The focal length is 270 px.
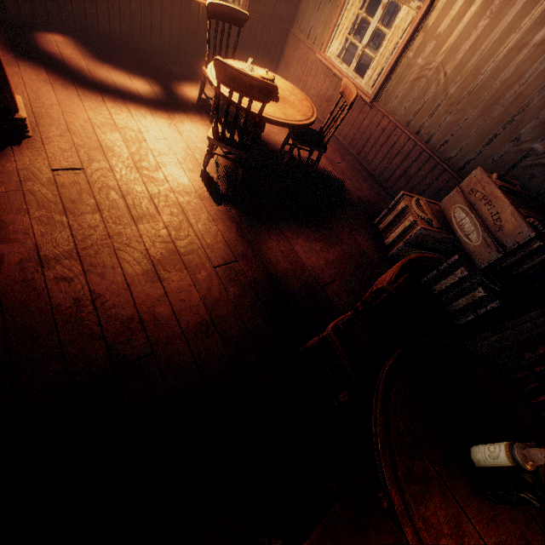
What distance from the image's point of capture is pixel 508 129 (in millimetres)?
3406

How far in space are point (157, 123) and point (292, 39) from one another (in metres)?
4.01

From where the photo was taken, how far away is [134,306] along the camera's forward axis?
82.7 inches

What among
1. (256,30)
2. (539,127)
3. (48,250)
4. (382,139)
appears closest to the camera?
(48,250)

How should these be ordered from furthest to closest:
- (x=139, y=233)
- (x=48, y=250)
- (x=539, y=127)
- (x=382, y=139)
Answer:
(x=382, y=139), (x=539, y=127), (x=139, y=233), (x=48, y=250)

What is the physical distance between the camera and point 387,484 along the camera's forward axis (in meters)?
1.24

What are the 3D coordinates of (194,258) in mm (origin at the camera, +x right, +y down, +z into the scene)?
(-729, -131, 2549)

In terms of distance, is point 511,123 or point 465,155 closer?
point 511,123

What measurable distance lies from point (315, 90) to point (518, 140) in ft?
12.0

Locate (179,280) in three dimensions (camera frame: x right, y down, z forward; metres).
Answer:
(-0.81, 0.07, 2.36)

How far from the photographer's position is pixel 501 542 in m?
1.26

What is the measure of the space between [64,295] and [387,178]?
4.83 m

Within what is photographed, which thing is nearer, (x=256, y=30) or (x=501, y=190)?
(x=501, y=190)

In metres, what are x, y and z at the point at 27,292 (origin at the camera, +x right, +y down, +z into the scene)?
(-1.70, 0.14, 1.90)

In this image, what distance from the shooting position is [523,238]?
8.48 feet

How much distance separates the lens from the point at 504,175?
355 cm

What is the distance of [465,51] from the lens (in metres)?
3.55

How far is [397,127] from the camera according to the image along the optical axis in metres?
4.41

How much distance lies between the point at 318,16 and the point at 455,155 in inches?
147

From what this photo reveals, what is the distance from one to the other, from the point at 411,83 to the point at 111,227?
183 inches

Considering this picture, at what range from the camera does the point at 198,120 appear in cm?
394

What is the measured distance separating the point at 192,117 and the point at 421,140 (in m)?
3.47

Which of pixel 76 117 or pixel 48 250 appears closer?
pixel 48 250
